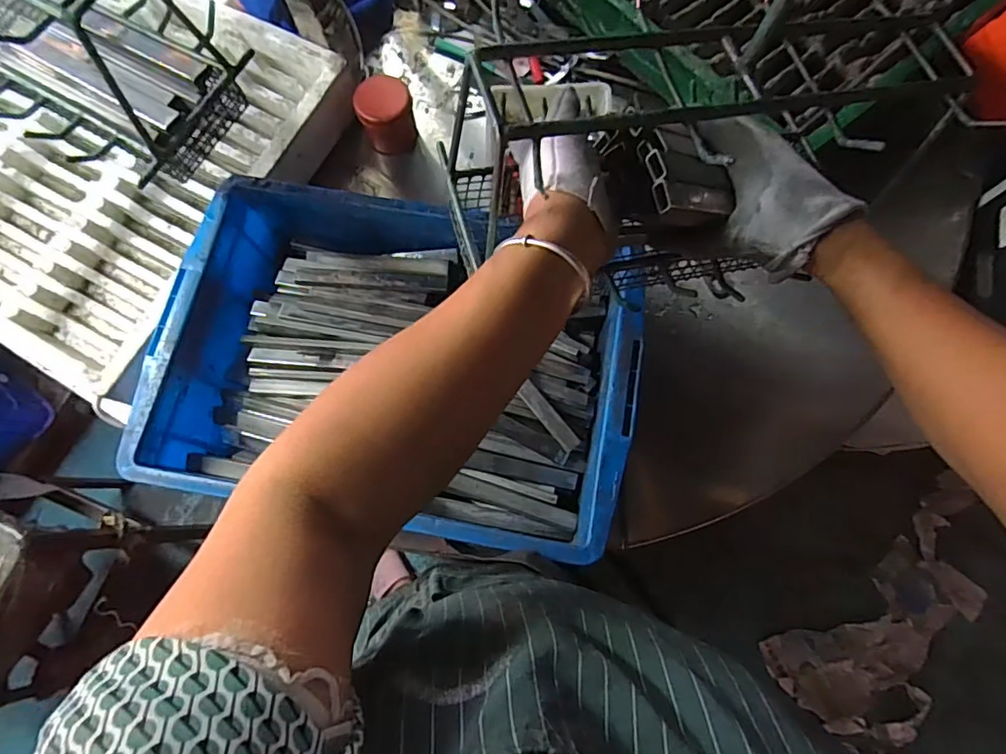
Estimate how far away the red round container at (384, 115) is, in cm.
81.3
